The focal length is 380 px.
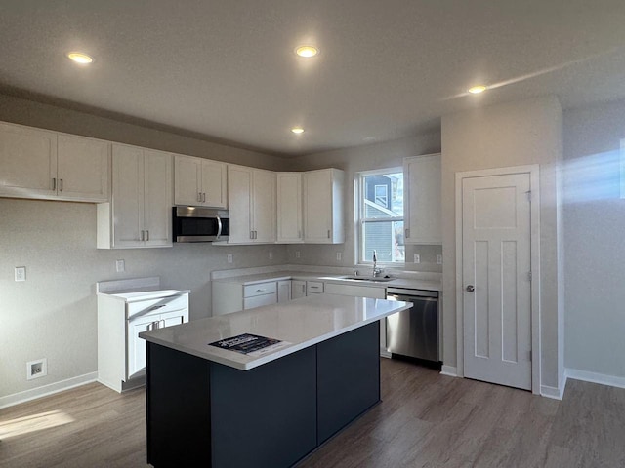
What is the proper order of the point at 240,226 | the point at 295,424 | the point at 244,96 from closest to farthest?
the point at 295,424
the point at 244,96
the point at 240,226

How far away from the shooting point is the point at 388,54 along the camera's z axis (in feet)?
8.31

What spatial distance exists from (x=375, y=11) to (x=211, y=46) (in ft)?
3.44

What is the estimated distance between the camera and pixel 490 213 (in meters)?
3.61

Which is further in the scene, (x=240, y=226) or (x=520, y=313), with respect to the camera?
(x=240, y=226)

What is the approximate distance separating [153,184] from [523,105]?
3.63m

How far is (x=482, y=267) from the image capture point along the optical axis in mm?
3648

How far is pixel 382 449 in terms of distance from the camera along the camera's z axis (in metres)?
2.56

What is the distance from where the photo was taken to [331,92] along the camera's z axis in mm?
3236

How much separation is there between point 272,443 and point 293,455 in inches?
9.1

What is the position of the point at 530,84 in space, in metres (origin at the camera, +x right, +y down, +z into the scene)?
(1.75, -1.20, 3.08)

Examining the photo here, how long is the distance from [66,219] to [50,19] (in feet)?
6.80

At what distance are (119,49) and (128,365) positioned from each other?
104 inches

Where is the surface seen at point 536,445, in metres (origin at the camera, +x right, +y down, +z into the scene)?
(1.51, 1.43, 2.59)

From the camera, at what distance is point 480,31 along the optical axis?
7.41ft

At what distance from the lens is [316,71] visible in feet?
9.25

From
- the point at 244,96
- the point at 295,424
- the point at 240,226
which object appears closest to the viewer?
the point at 295,424

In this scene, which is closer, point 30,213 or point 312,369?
point 312,369

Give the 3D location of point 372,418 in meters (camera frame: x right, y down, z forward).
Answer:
(0.47, 1.43, 2.98)

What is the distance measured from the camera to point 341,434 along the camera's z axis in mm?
2744

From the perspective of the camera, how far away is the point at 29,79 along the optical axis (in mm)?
2916

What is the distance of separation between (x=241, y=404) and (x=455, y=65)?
261 centimetres

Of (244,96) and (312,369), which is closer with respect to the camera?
(312,369)
